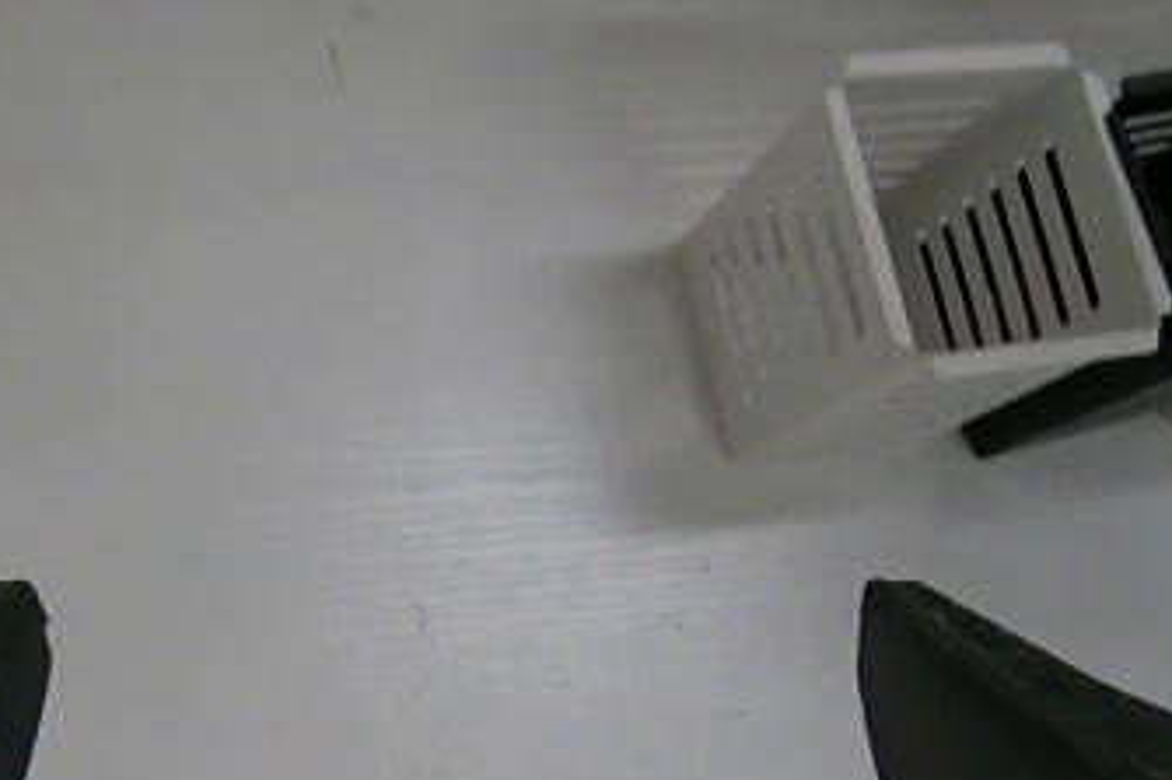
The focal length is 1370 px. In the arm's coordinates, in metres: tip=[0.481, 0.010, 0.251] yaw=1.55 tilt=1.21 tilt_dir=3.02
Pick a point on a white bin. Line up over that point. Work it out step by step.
White bin: at (932, 250)
Going straight down, the gripper lands at: (255, 777)
Error right in the picture: about 0.201 m
Error up in the picture: about 0.163 m
Picture right, in the arm's axes = (cos(yaw), sin(yaw)) = (cos(1.55), sin(1.55)) = (0.021, 1.000)
Picture up, in the arm's axes = (-sin(yaw), cos(yaw)) = (-1.000, 0.021)
Move = error right * picture right + error up * picture up = 0.201 * (0.021, 1.000) + 0.163 * (-1.000, 0.021) = (-0.159, 0.204) m
Goal = tip + move = (0.481, 0.010) + (-0.159, 0.204) = (0.322, 0.214) m
Distance to move = sqrt((-0.159)^2 + 0.204^2) = 0.259 m
Lined up to begin with (within 0.02 m)? 0.259 >= 0.02, so no
